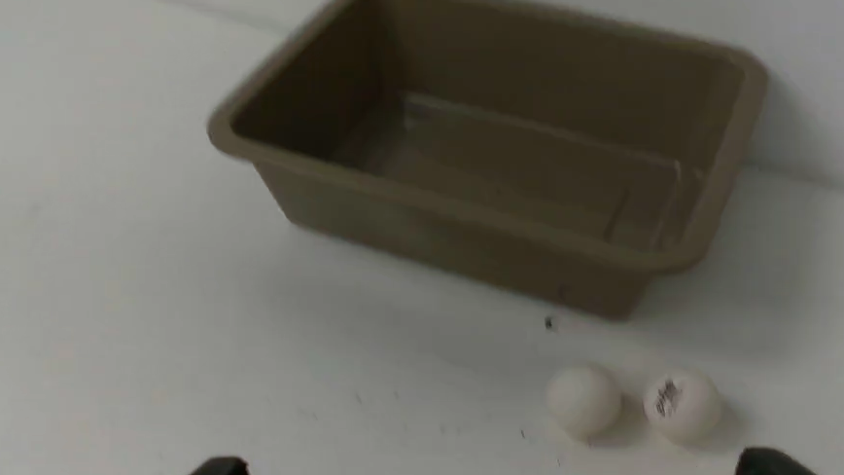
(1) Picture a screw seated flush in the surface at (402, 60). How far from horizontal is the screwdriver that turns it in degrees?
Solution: 8
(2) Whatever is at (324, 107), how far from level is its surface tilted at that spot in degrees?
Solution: 76
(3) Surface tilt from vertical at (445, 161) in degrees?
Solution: 90
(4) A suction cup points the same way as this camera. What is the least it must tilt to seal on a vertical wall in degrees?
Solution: 45
